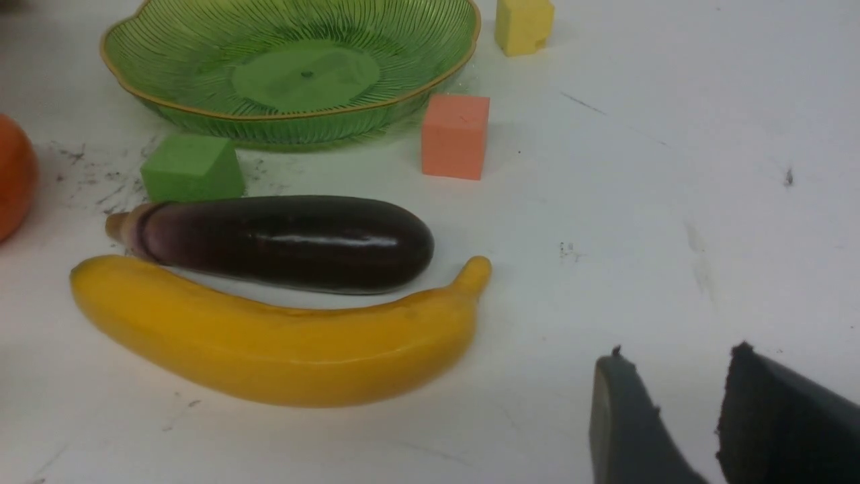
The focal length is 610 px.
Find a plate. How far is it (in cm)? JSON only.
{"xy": [303, 74], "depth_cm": 44.7}
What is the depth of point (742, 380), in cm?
10.6
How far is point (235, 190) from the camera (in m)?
0.334
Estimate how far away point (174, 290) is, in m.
0.252
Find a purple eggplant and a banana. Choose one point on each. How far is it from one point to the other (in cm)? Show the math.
Purple eggplant: pixel (288, 243), depth: about 27.0 cm
Banana: pixel (268, 336), depth: about 23.4 cm
Offset across the image: about 3.6 cm
Depth offset = 27.0 - 23.4 = 3.6 cm
Total distance = sqrt(offset across the image^2 + depth offset^2) = sqrt(3.6^2 + 3.6^2) = 5.1 cm
